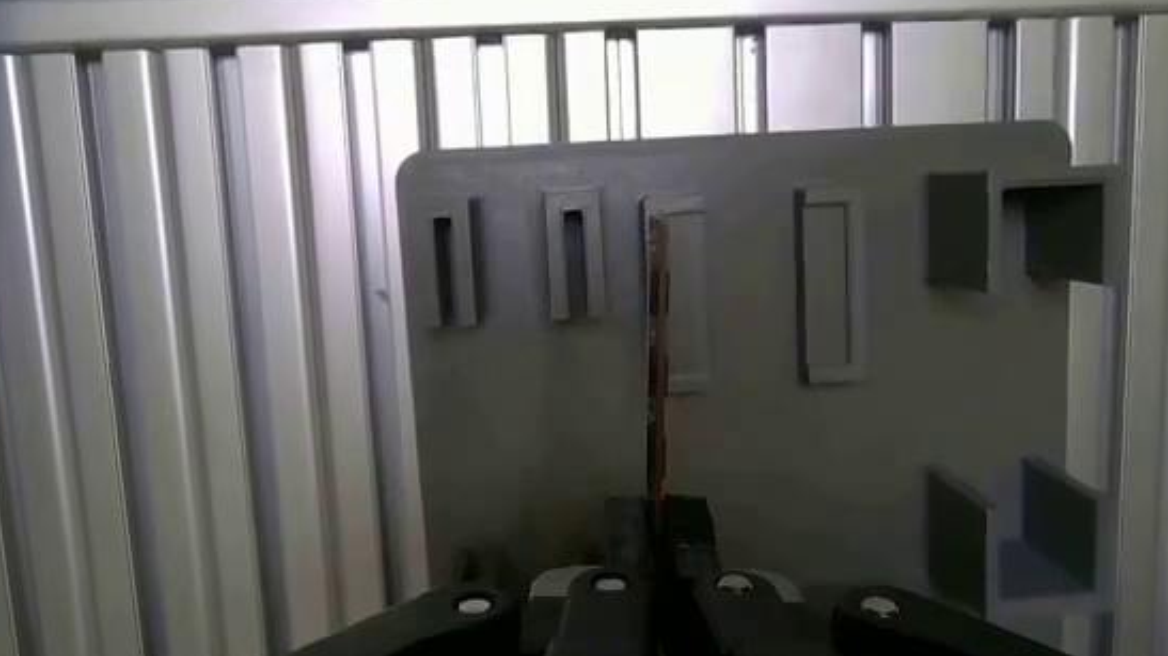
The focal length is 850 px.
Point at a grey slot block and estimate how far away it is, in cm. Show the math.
Position in the image: (831, 240)
Edges: (831, 189), (831, 383)
Apparent span = 383 - 189 = 194 px
Physical span ~ 5.8 cm
Distance = focal length * physical span / apparent span = 850 * 5.8 / 194 = 25.4 cm
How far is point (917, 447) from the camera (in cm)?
26.7
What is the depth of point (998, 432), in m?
0.268
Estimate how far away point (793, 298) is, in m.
0.258
